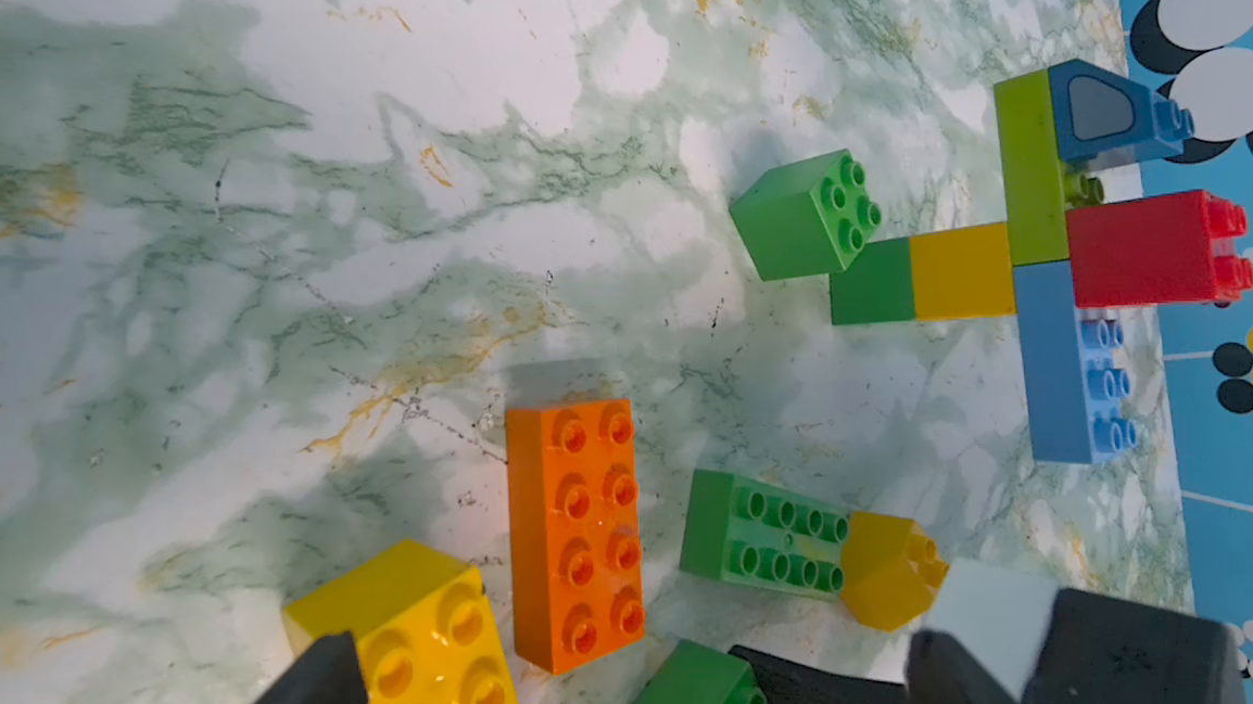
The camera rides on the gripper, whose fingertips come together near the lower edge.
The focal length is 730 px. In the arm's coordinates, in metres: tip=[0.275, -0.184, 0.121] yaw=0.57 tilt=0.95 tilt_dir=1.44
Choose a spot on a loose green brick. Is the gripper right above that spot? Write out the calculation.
Loose green brick: pixel (807, 213)
Spot straight below the gripper: (318, 559)
Gap right in the picture ≈ 0.147 m
Gap up in the picture ≈ 0.098 m
Picture right, in the arm's axes = (cos(yaw), sin(yaw)) = (cos(0.57), sin(0.57)) = (0.842, 0.540)
Picture up, in the arm's axes = (-sin(yaw), cos(yaw)) = (-0.540, 0.842)
Move = gap right · picture right + gap up · picture up = 0.147 · (0.842, 0.540) + 0.098 · (-0.540, 0.842) = (0.071, 0.162) m
Goal = tip + move = (0.275, -0.184) + (0.071, 0.162) = (0.346, -0.022) m
Length of the move = √(0.071² + 0.162²) = 0.177 m
Lined up (within 0.02 m)? 0.177 ≥ 0.02, so no
